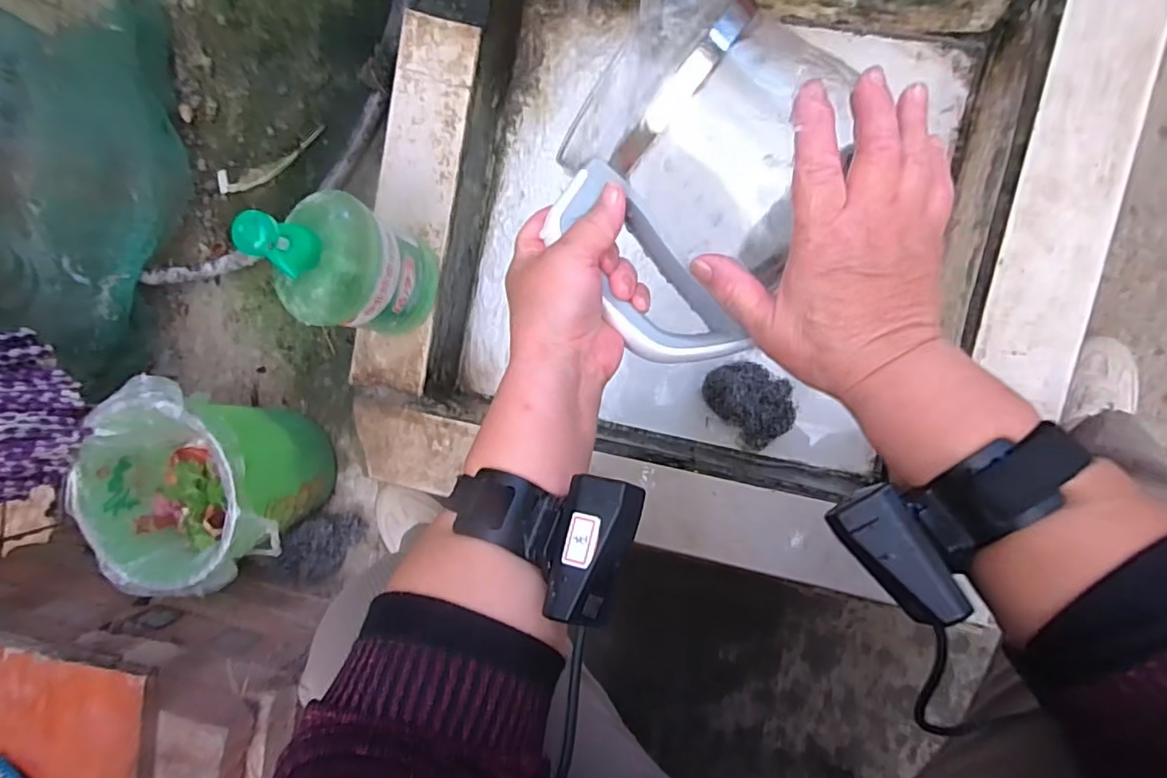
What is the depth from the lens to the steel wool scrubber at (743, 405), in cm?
70.5
